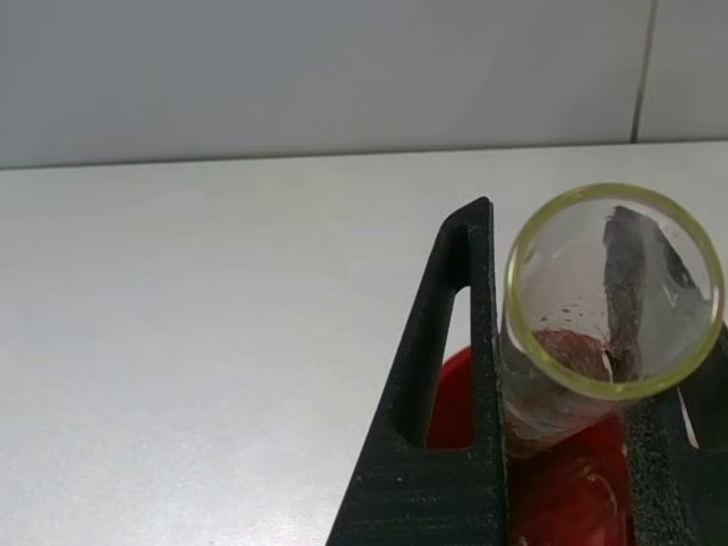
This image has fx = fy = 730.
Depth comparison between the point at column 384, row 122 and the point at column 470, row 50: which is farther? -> the point at column 384, row 122
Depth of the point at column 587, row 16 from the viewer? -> 29.5 centimeters
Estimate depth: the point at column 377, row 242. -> 36.8 centimeters
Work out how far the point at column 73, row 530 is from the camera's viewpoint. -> 31.9 centimeters
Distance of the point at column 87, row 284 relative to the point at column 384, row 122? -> 16.8 centimeters
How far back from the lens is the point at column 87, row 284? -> 39.0 centimeters
